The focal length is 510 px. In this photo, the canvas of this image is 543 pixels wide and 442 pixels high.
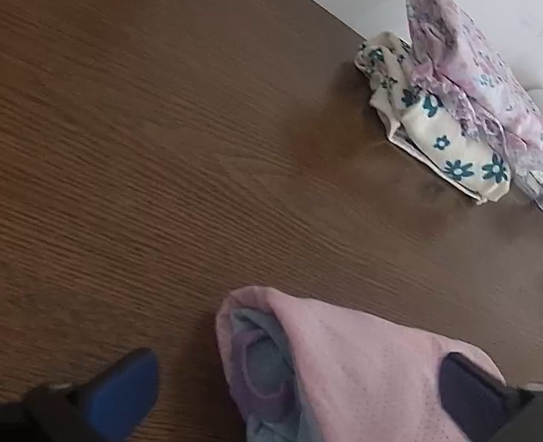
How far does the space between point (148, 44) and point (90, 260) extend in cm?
15.4

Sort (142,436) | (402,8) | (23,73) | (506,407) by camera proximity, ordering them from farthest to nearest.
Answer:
(402,8)
(23,73)
(142,436)
(506,407)

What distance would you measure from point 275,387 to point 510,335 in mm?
286

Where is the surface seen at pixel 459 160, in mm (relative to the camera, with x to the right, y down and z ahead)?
(174, -57, 443)

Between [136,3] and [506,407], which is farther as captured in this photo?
[136,3]

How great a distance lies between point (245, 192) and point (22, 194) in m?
0.12

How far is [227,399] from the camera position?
0.576 ft

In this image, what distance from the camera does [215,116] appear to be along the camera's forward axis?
275mm

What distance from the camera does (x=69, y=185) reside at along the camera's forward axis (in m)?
0.18

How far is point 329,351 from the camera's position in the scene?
0.536ft

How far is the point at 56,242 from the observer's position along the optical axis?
0.547 feet

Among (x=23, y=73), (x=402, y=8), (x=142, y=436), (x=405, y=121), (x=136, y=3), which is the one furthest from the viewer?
(x=402, y=8)

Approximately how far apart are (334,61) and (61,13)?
27.7 cm

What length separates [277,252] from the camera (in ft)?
0.80

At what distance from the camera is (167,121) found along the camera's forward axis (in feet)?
0.80

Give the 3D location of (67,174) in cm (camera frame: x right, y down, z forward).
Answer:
(-8.1, -1.9, 18.7)

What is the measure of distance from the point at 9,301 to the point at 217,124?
16.0cm

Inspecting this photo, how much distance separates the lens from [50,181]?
0.589ft

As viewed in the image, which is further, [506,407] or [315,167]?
[315,167]

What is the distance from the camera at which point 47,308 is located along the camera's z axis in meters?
0.15

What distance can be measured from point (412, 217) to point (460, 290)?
0.215 feet

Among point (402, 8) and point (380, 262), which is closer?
point (380, 262)

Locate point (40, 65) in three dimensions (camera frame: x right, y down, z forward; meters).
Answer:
(-0.108, -0.073, 0.209)
